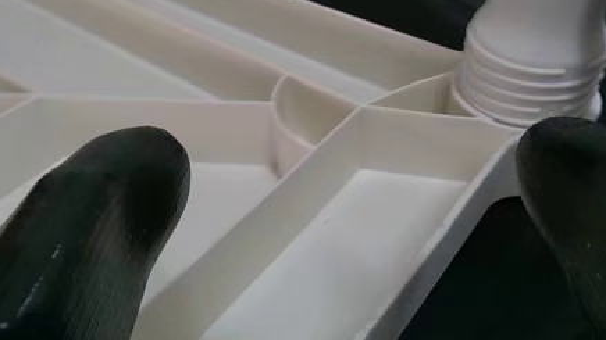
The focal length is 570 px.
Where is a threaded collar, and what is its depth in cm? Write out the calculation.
Pixel: (537, 74)
Edges: (456, 70), (597, 93)
Apparent size = √((597 - 456)² + (93 - 70)²) = 143 px
Real size ≈ 5.0 cm
Depth = focal length × real size / apparent size = 570 × 5.0 / 143 = 19.9 cm
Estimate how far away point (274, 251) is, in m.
0.18
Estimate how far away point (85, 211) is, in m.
0.07
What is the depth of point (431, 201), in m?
0.20
